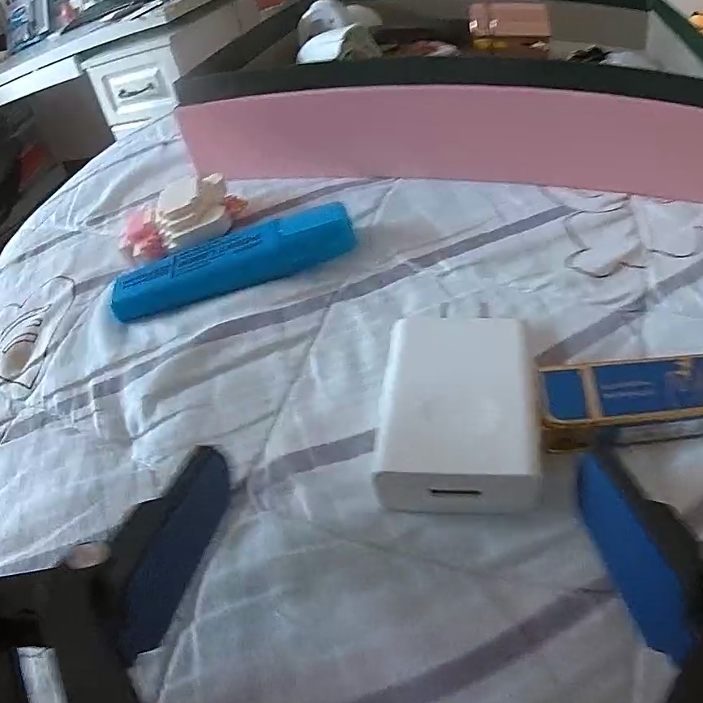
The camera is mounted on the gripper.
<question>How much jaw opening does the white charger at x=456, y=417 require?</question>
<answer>approximately 3.8 centimeters</answer>
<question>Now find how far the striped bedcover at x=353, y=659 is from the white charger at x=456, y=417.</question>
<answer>approximately 6.3 centimeters</answer>
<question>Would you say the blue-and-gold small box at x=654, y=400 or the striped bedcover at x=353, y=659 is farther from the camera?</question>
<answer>the blue-and-gold small box</answer>
